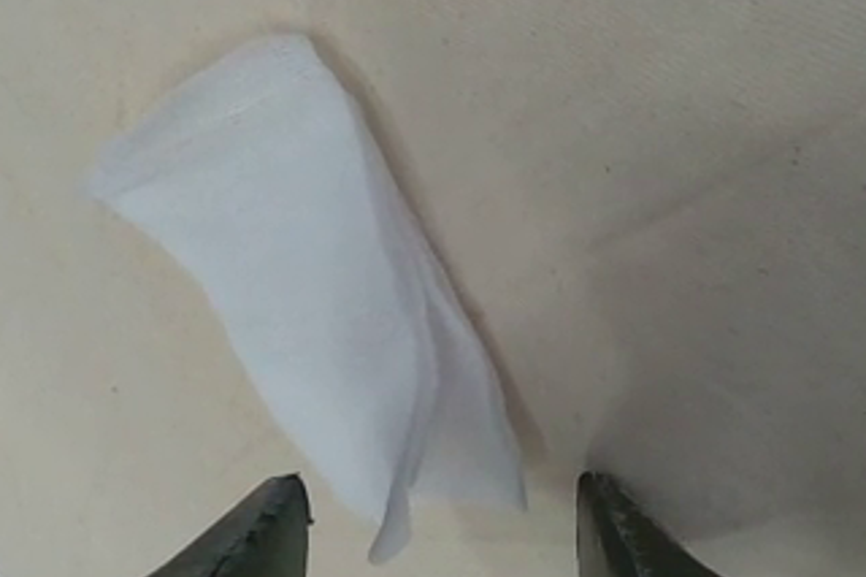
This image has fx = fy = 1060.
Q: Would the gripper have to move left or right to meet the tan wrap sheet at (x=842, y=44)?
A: right
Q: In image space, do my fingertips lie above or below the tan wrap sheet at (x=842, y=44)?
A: below
